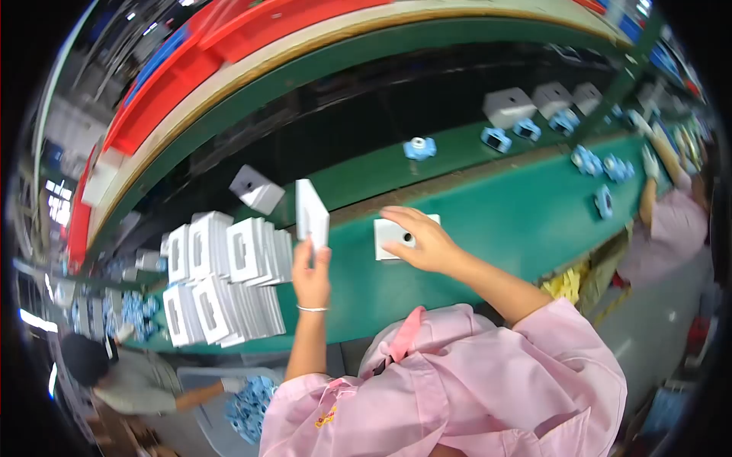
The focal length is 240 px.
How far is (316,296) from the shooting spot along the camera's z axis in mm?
357

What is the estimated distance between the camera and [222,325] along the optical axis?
1.282ft

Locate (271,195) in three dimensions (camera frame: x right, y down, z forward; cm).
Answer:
(-30.1, -10.2, 65.3)

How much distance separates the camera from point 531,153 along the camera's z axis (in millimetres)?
594

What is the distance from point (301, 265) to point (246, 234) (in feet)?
0.766

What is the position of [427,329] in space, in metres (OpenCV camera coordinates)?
(0.096, 0.174, 0.373)

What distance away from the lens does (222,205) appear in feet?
3.315

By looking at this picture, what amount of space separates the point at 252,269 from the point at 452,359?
1.443ft

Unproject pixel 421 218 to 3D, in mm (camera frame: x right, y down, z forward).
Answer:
(74, -16, 344)

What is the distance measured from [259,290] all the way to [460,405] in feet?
1.833

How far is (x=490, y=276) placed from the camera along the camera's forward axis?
30.4cm

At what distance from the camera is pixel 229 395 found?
73.5 centimetres

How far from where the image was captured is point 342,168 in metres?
0.693

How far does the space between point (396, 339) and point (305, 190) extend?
0.959 ft

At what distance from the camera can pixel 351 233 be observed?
626mm

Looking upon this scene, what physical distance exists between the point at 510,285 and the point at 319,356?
33.3cm

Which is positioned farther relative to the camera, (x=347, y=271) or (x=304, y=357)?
(x=347, y=271)

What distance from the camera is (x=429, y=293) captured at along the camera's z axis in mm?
569

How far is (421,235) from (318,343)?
0.802 feet
